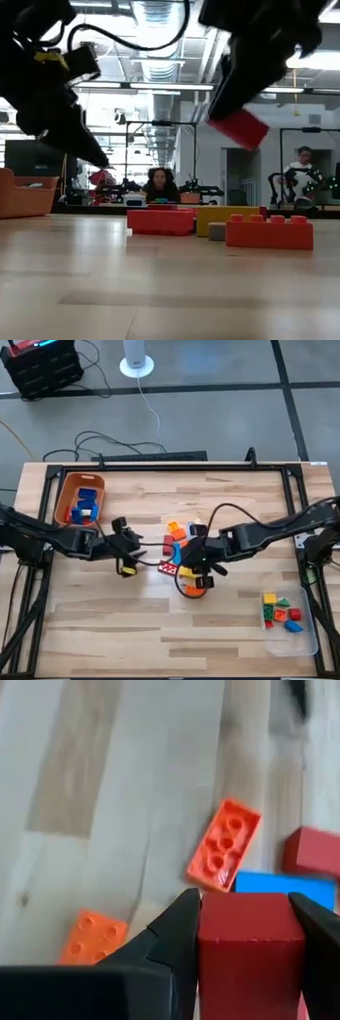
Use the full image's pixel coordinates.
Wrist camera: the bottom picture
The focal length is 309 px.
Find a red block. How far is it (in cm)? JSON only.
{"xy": [250, 949], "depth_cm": 8.1}
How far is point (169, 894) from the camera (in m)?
0.224
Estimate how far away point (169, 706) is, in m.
0.264
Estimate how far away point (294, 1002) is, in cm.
8.7
